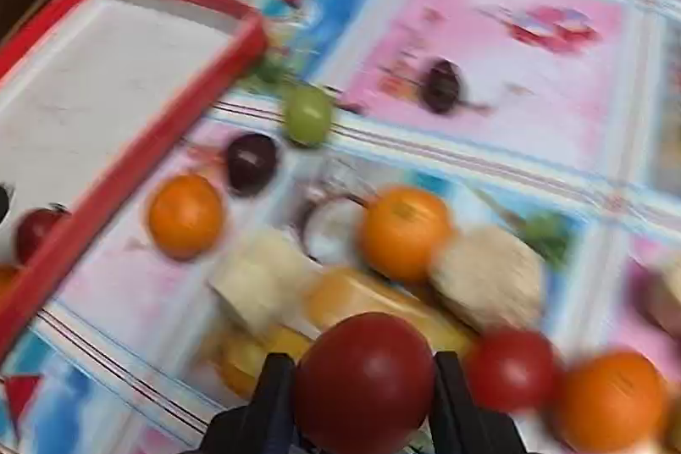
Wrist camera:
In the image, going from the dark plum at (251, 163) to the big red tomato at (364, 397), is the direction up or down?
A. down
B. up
A
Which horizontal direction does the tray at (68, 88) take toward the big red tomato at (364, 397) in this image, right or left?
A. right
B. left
A
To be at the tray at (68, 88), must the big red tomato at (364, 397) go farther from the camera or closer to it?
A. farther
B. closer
A
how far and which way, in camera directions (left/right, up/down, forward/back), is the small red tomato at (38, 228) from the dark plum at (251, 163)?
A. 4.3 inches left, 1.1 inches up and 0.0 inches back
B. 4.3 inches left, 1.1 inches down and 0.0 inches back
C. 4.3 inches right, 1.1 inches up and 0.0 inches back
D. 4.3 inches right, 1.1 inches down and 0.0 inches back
B
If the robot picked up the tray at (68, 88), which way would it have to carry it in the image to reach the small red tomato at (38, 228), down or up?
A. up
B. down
B
